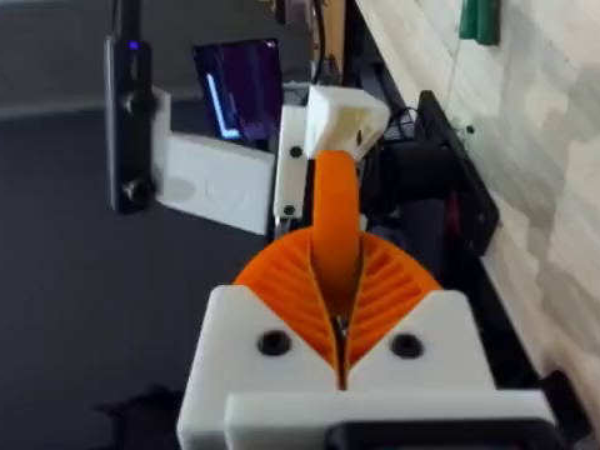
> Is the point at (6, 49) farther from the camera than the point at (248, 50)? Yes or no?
yes
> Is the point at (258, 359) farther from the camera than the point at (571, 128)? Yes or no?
no
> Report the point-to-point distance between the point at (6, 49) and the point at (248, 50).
roughly 2.32 meters
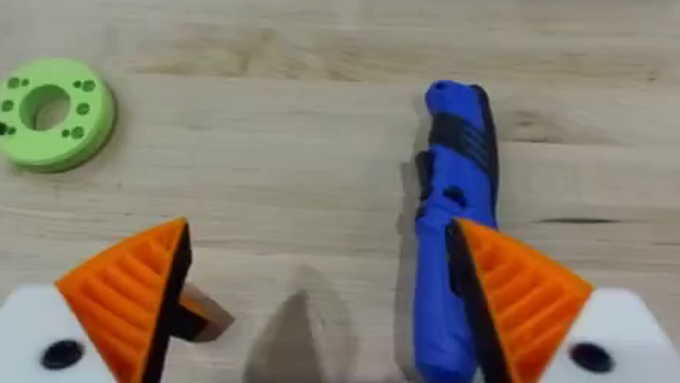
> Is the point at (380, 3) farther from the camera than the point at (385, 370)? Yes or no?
yes
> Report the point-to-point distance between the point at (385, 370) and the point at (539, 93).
roughly 0.23 meters
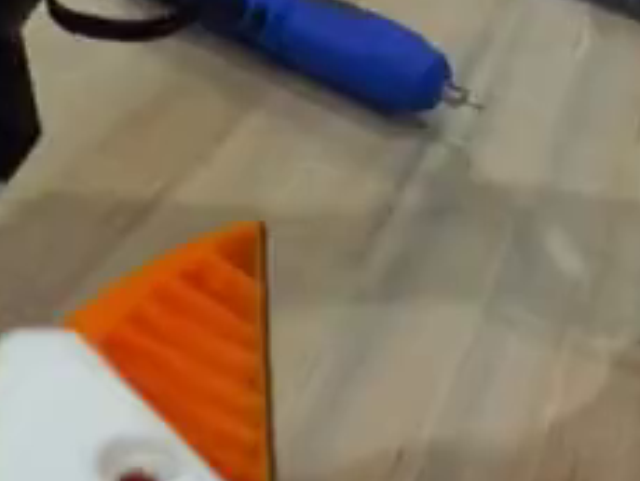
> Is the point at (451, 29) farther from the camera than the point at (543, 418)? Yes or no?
yes
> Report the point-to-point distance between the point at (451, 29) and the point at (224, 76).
roughly 0.20 meters
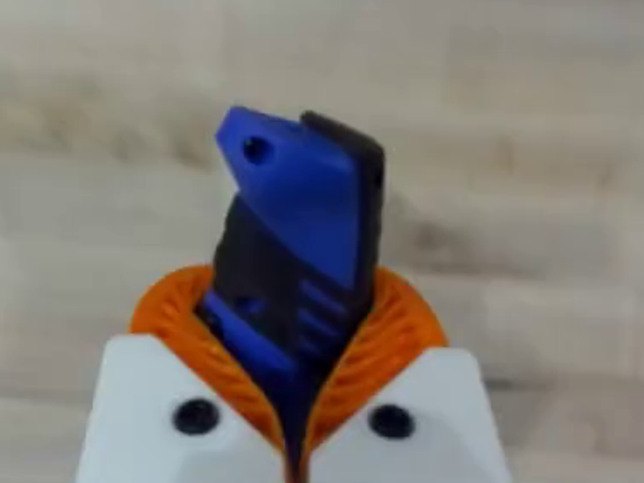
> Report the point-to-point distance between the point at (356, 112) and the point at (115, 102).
roughly 0.14 meters
